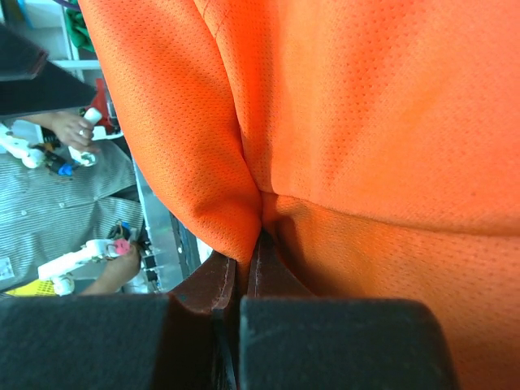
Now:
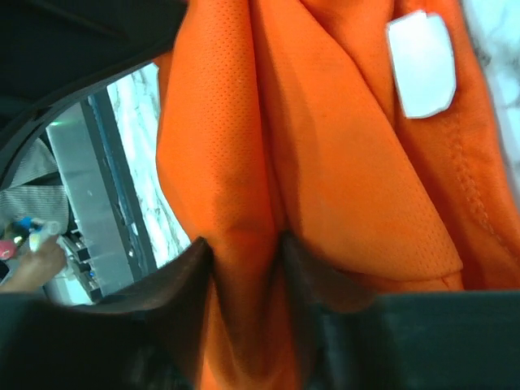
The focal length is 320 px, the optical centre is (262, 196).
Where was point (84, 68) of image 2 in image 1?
out of view
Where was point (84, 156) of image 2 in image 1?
hidden
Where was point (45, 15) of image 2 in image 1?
out of view
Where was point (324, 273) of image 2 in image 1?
on the gripper
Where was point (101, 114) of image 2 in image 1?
hidden
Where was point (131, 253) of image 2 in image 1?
[180, 250]
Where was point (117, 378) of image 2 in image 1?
on the gripper
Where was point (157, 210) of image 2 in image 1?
hidden
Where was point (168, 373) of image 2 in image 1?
on the gripper
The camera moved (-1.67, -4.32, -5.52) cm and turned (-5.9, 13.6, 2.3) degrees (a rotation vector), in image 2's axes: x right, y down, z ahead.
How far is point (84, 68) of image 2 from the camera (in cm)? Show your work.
Same point in image 1: out of view, so can't triangulate
Estimated depth ≈ 12.6 cm
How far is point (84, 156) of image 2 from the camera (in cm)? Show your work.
Same point in image 1: hidden, so can't triangulate
Estimated depth ≈ 49.6 cm
